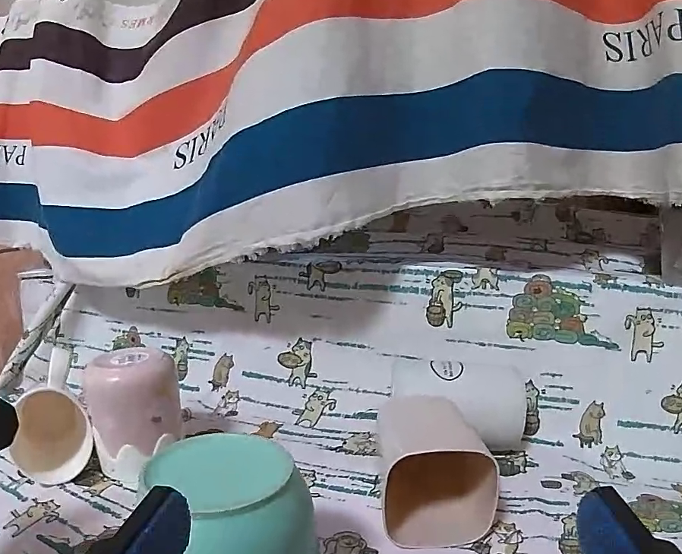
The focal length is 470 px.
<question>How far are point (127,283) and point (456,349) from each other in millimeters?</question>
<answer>The distance is about 362 millimeters.</answer>
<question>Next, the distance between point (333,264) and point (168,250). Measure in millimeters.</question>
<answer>My estimate is 175 millimeters.</answer>
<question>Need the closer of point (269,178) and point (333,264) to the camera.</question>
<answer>Going with point (269,178).</answer>
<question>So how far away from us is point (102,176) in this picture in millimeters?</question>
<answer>Its depth is about 526 millimeters.</answer>
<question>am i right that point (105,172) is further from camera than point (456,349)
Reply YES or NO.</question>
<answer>YES.</answer>
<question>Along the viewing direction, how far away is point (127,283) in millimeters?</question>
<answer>488 millimeters.</answer>
